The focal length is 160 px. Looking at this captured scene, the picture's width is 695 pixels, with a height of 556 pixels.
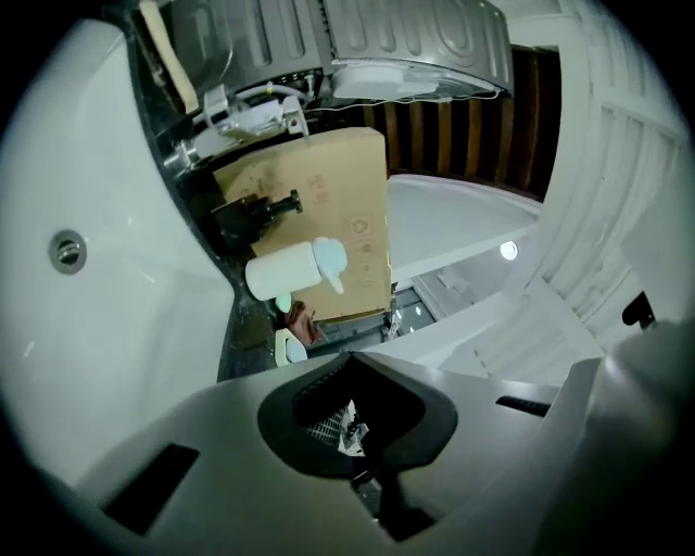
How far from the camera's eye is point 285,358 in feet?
1.00

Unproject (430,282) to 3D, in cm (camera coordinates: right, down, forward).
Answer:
(307.9, 30.2, 576.0)

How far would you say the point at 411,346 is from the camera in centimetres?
134.4

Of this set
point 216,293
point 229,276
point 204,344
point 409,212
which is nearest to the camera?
point 204,344

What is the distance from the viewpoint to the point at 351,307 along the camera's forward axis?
578 mm

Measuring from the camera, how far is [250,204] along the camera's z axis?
0.732 ft

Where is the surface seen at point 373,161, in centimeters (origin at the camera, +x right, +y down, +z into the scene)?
(4.6, -21.4, 27.1)

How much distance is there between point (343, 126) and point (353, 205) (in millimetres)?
2119

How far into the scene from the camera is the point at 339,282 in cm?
33.8

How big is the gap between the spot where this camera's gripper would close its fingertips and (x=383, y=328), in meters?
1.56

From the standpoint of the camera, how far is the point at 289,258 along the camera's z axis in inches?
11.35

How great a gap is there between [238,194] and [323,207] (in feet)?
0.57

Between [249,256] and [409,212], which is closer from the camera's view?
[249,256]

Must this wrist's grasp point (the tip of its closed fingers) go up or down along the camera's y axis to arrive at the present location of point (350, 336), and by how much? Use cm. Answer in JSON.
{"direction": "down", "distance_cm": 48.1}

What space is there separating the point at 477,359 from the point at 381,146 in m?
3.64

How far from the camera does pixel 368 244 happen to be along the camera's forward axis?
396 millimetres

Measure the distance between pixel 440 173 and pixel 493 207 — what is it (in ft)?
2.15

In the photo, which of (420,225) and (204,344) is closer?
(204,344)

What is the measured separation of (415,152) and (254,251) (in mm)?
1944

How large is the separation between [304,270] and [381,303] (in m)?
0.37

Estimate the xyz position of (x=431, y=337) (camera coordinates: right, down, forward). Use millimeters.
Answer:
(767, 575, 1363)

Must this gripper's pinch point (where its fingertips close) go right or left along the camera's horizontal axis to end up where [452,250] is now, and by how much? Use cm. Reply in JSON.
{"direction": "right", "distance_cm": 58.9}

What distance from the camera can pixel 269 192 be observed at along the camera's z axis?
28.1 centimetres

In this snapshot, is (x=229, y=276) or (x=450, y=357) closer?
(x=229, y=276)

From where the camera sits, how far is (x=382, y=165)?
27.8 centimetres

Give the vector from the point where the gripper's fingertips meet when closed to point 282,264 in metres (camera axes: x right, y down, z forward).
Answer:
(-0.127, -0.072, 0.177)

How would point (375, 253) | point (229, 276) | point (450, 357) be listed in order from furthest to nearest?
point (450, 357)
point (375, 253)
point (229, 276)
